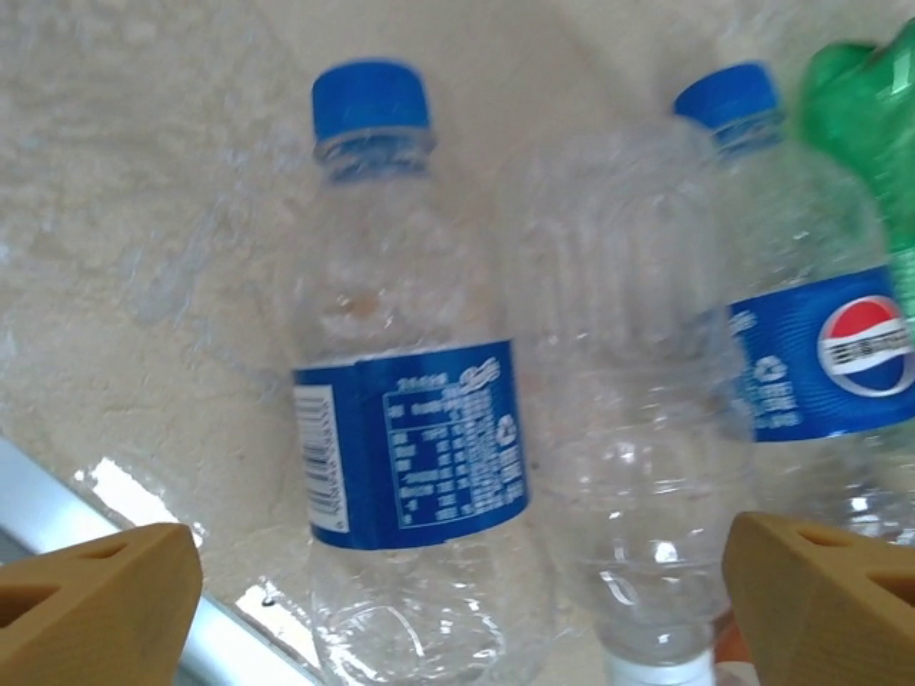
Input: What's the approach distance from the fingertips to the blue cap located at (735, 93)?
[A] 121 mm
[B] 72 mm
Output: A
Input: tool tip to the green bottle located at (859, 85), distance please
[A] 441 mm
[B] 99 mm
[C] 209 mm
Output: C
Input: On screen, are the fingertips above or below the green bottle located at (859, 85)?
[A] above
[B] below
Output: B
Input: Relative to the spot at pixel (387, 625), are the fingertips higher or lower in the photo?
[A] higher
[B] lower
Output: A
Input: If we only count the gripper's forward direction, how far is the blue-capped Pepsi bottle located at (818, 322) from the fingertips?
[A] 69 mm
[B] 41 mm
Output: A
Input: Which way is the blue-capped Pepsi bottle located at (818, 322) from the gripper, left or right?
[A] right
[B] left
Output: A
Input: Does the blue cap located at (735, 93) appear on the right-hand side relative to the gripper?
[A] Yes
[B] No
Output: A
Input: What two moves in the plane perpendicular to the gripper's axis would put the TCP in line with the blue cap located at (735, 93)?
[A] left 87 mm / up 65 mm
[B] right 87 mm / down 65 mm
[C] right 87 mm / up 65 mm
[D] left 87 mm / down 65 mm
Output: C
